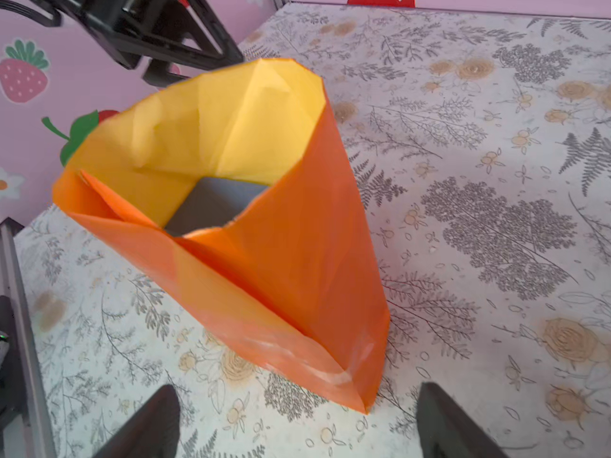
Robot, how far are your fingertips from the orange paper @ 276,277? Around 4.1 cm to the orange paper @ 276,277.
